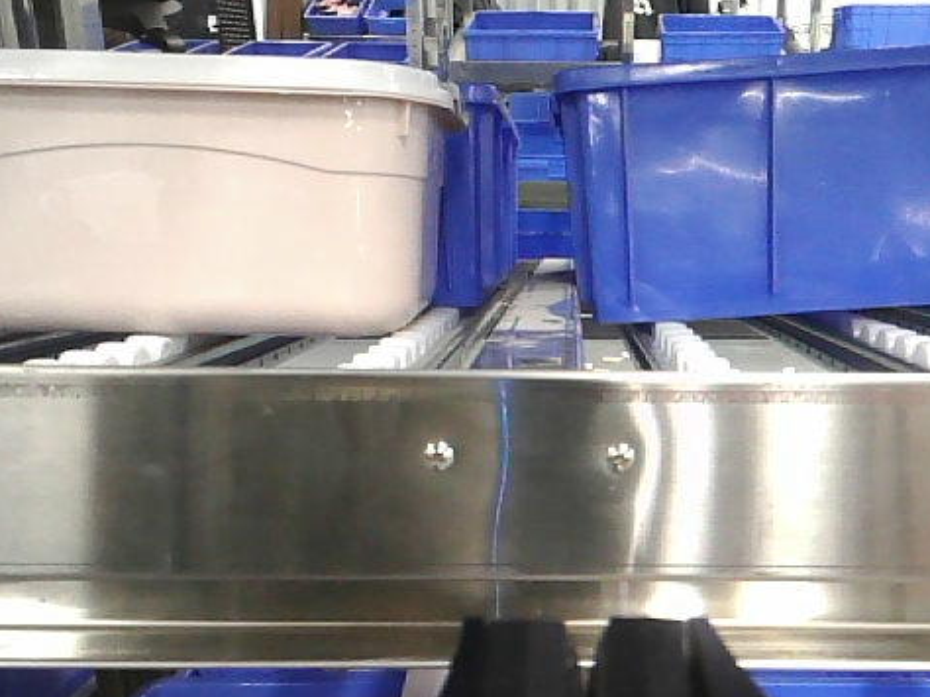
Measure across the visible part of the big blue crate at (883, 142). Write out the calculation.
Real size ≈ 16.8 cm
Opposite edges: (878, 51), (893, 305)
Size in pixels = √((893 − 878)² + (305 − 51)²) = 254 px
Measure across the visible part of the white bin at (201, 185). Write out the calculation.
Real size ≈ 15.1 cm
Opposite edges: (198, 332), (204, 55)
Size in pixels = √((204 − 198)² + (332 − 55)²) = 277 px
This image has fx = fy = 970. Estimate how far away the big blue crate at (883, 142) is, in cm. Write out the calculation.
Depth = focal length × real size ÷ size in pixels = 970 × 16.8 ÷ 254 = 64.2 cm
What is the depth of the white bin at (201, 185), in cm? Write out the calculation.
Depth = focal length × real size ÷ size in pixels = 970 × 15.1 ÷ 277 = 52.9 cm
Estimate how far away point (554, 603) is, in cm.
32.2
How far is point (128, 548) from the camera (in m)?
0.32
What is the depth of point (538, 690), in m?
0.09
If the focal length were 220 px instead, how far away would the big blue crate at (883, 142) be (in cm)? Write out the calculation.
Depth = focal length × real size ÷ size in pixels = 220 × 16.8 ÷ 254 = 14.6 cm
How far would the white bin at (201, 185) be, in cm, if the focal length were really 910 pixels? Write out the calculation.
Depth = focal length × real size ÷ size in pixels = 910 × 15.1 ÷ 277 = 49.6 cm
